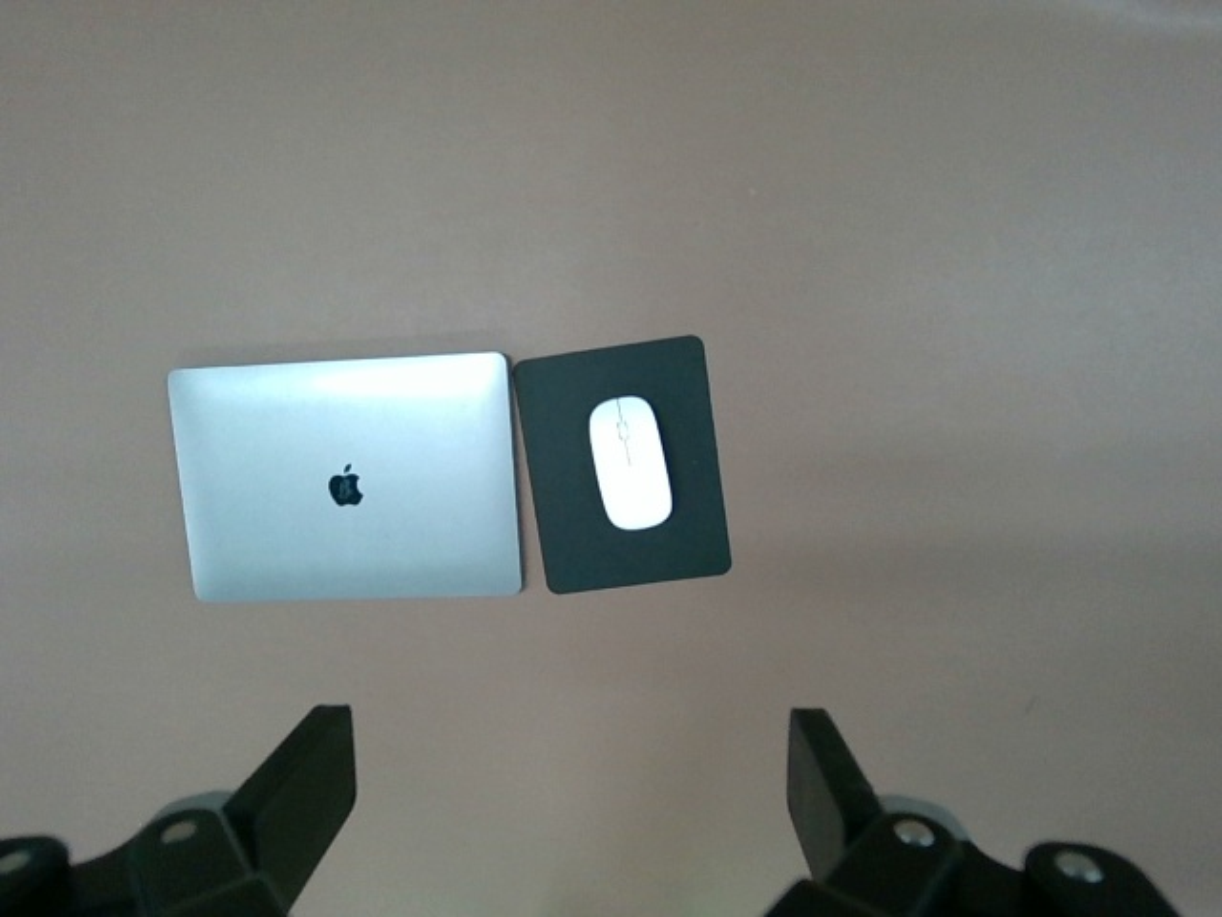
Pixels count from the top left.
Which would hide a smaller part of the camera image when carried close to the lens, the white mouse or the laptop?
The white mouse

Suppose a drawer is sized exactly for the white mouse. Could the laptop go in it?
No

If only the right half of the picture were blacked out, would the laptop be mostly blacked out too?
No

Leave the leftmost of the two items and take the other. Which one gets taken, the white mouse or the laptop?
The white mouse

